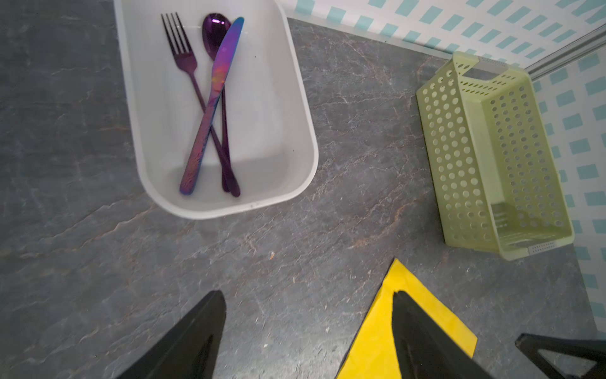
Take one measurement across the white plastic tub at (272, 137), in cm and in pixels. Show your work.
Actual size: about 16.5 cm
Opposite edges: (129, 114), (303, 87)
Size in the image = sqrt((303 - 129)^2 + (114 - 87)^2) = 176 px
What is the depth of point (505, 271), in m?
0.399
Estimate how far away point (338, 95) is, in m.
0.339
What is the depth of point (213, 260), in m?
0.237
